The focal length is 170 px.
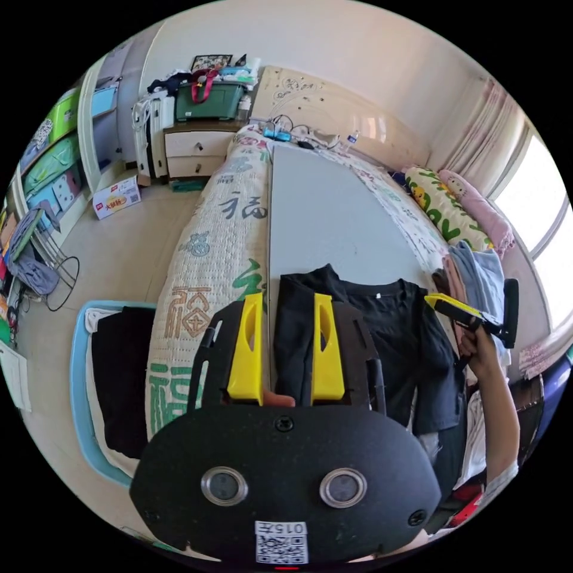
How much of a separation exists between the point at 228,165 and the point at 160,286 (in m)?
0.70

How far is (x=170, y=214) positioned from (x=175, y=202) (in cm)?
16.9

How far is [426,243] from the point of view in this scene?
650 millimetres

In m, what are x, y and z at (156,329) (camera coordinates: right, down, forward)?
(-0.218, 0.063, 0.223)

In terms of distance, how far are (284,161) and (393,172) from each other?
5.161ft

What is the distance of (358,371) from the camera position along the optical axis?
67 millimetres

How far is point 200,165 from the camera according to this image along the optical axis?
1032mm

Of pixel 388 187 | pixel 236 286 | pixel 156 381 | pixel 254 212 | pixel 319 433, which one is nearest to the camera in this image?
pixel 319 433

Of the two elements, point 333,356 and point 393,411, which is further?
point 393,411

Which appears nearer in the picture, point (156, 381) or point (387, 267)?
point (156, 381)

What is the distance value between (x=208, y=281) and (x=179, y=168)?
4.861 ft

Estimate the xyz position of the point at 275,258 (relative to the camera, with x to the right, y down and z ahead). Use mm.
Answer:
(-24, -64, 310)

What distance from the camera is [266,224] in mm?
383

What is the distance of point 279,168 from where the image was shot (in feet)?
1.86

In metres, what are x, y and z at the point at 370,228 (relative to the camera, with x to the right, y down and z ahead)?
(0.272, -0.208, 0.493)

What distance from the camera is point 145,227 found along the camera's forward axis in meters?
0.90

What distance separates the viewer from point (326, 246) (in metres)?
0.37

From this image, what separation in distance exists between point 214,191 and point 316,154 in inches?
34.25

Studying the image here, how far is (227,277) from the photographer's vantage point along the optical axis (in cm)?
28.5

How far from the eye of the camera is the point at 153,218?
95.4 centimetres

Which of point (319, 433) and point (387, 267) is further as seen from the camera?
point (387, 267)

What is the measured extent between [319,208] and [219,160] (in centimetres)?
118.2

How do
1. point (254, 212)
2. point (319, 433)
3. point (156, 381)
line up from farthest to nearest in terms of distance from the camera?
1. point (254, 212)
2. point (156, 381)
3. point (319, 433)
